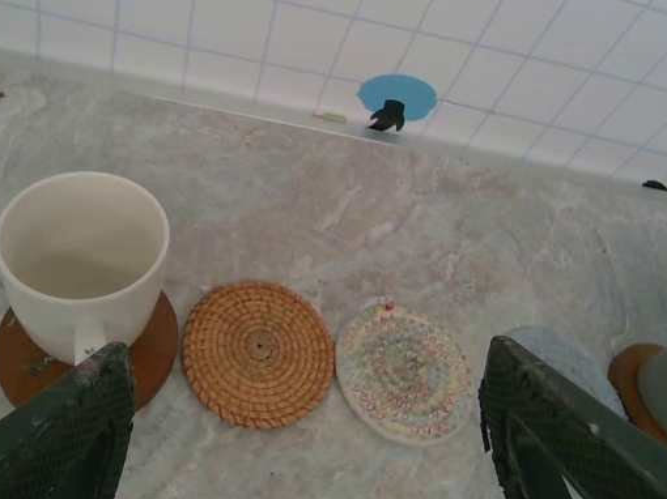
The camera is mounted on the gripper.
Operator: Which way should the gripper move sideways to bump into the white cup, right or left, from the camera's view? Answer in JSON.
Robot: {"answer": "left"}
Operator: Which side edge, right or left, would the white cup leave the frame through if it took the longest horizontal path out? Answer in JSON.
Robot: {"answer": "right"}
